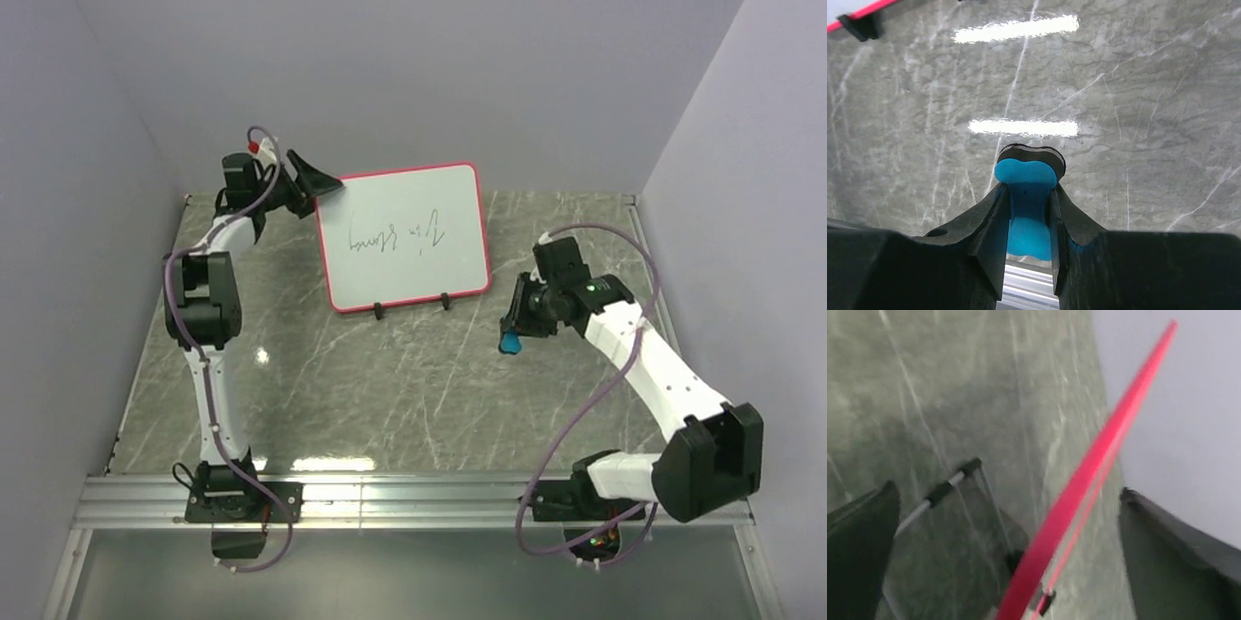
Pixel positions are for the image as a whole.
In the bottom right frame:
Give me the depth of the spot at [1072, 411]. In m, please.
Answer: It's about 0.661 metres away.
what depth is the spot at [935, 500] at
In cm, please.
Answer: Around 35.5 centimetres.
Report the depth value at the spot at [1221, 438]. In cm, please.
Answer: 83.4 centimetres, roughly.
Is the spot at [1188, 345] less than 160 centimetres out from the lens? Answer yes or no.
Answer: Yes
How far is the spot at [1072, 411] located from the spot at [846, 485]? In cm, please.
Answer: About 43.5 centimetres.
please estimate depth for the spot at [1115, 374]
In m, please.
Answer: Close to 0.880 metres.
